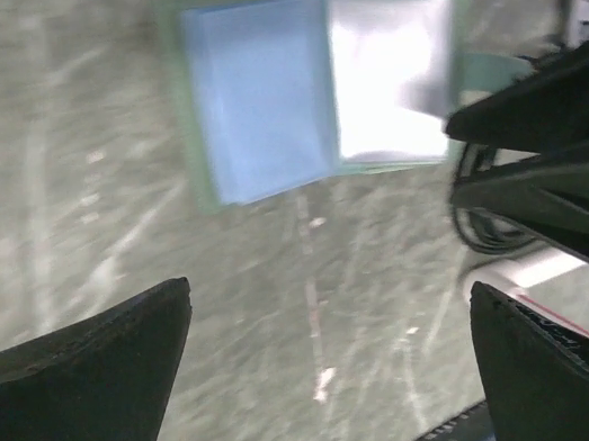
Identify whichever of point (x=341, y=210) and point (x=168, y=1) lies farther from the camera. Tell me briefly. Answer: Point (x=341, y=210) is deeper.
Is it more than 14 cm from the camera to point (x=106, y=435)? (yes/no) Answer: no
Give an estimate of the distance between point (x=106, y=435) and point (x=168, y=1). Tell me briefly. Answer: It comes to 18.5 cm.
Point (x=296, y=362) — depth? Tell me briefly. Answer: The depth is 33.6 cm.
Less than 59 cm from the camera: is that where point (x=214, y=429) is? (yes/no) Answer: yes
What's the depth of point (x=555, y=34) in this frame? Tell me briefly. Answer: 33.2 cm, roughly.
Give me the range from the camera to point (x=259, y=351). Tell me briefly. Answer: I'd estimate 31.7 cm.
